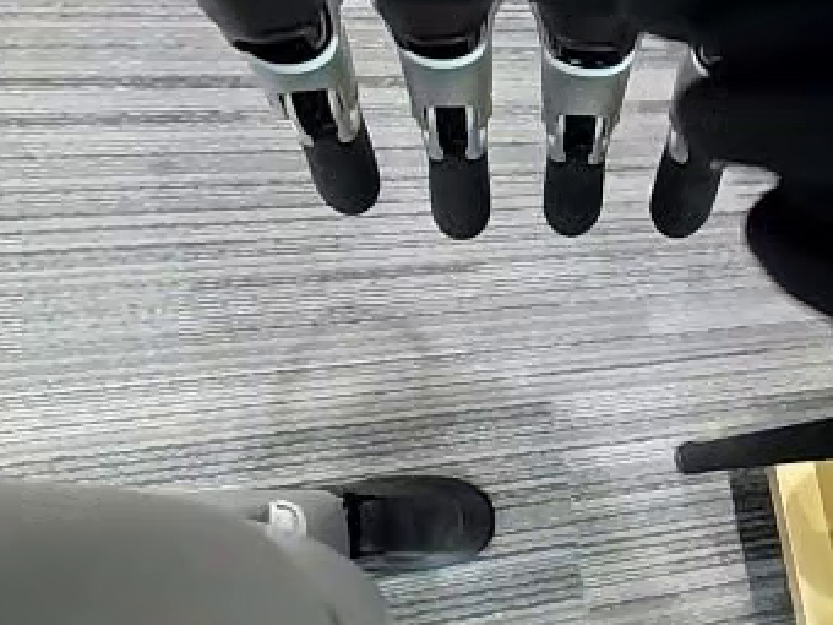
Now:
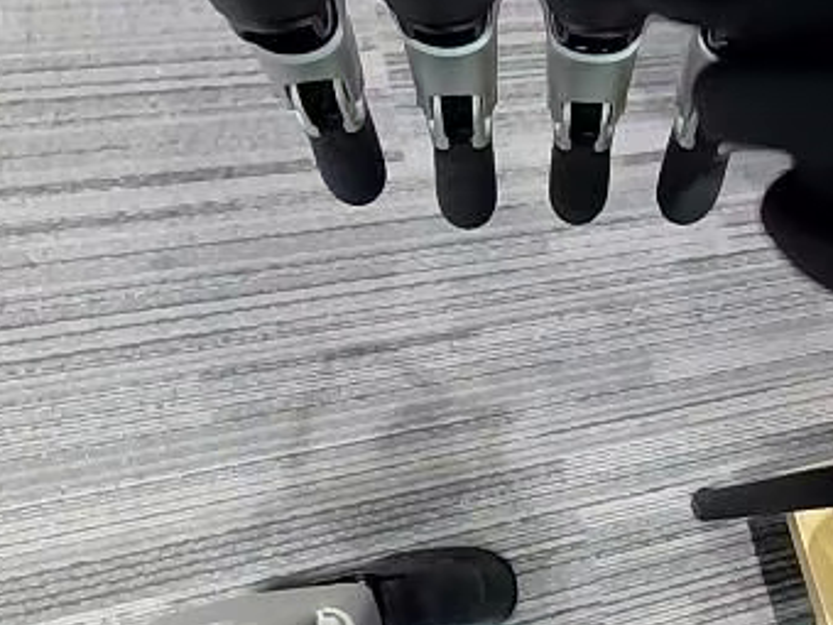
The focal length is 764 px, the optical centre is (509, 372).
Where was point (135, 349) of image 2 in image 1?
[131, 251]
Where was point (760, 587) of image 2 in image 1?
[735, 543]
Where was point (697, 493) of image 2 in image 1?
[681, 446]
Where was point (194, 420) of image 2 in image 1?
[185, 328]
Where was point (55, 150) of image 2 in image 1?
[61, 42]
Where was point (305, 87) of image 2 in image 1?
on the gripper
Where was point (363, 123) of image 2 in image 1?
on the gripper
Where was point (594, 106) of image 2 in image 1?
on the gripper
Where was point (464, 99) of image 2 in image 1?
on the gripper
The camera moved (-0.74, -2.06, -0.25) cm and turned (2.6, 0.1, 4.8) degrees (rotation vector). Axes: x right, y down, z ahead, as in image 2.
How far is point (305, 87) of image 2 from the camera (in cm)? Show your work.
Same point in image 1: it moves with the camera, so can't triangulate
Estimated depth ≈ 14.7 cm
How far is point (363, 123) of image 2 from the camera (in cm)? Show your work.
Same point in image 1: it moves with the camera, so can't triangulate
Estimated depth ≈ 16.5 cm
